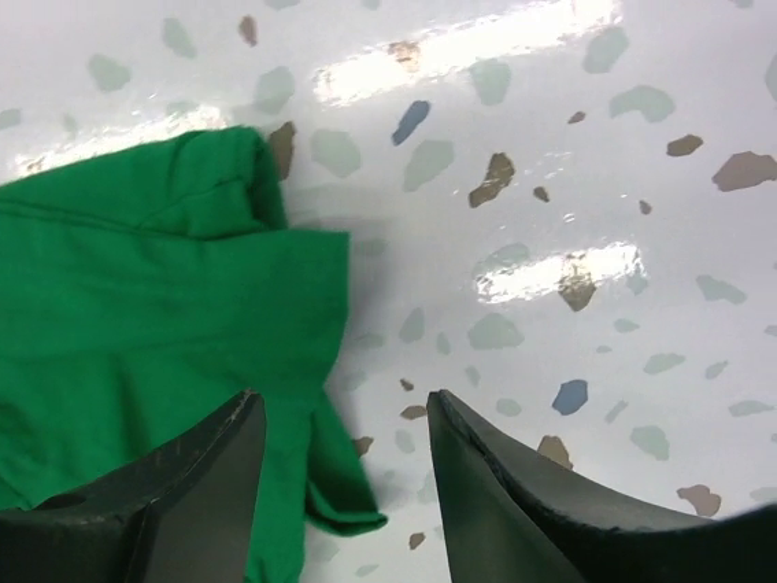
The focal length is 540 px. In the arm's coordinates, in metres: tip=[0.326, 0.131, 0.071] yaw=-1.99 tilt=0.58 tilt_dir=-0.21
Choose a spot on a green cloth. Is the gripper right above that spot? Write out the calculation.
Green cloth: pixel (89, 302)
Where the gripper would land: (367, 336)
Offset right in the image ≈ -0.096 m
Offset up in the image ≈ 0.016 m
Image right, in the arm's axes = (cos(yaw), sin(yaw)) = (cos(-1.99), sin(-1.99)) = (-0.407, -0.913)
Image up, in the arm's axes = (-sin(yaw), cos(yaw)) = (0.913, -0.407)
Move = offset right * image right + offset up * image up = -0.096 * (-0.407, -0.913) + 0.016 * (0.913, -0.407) = (0.054, 0.081) m
New position = tip + move = (0.326, 0.131) + (0.054, 0.081) = (0.380, 0.212) m
Distance to move = sqrt(0.054^2 + 0.081^2) = 0.097 m
Lined up (within 0.02 m)? 0.097 >= 0.02, so no
